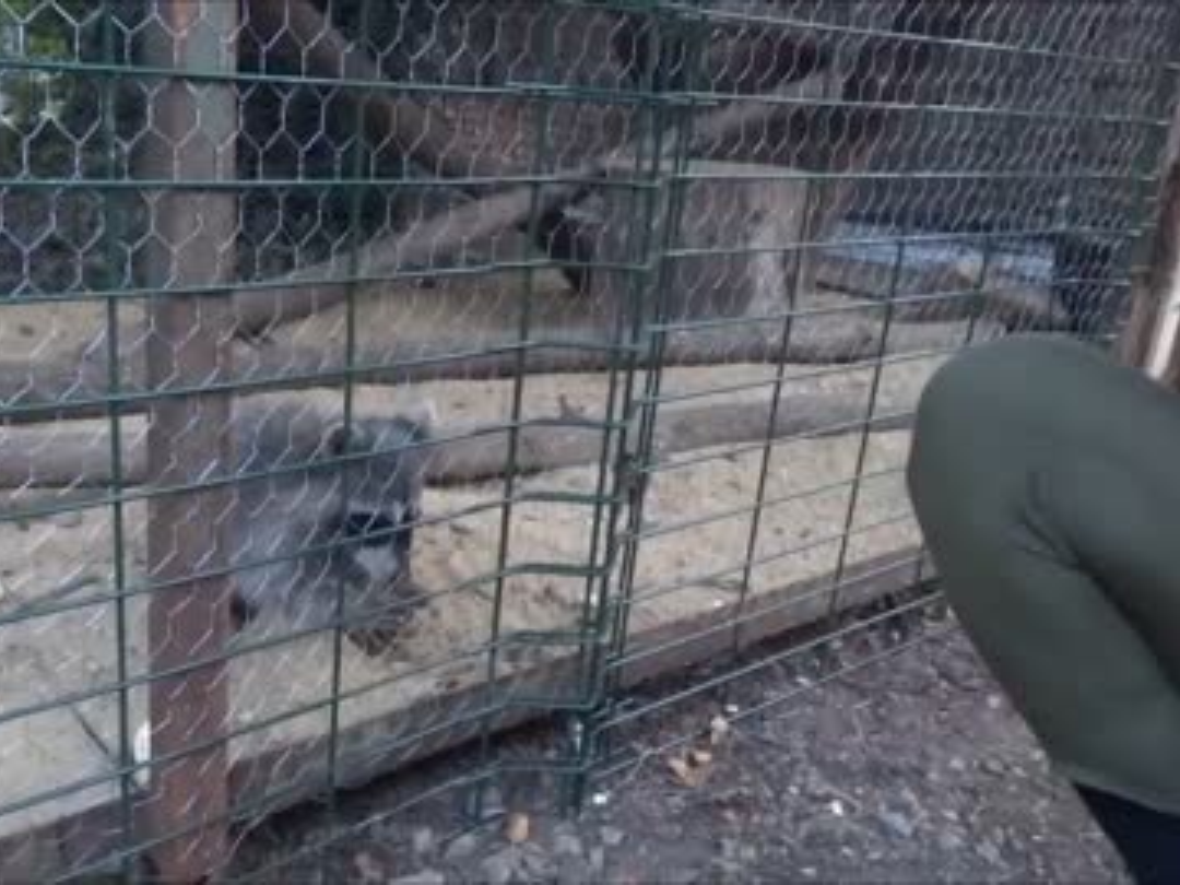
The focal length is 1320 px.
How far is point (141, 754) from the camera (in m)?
1.840
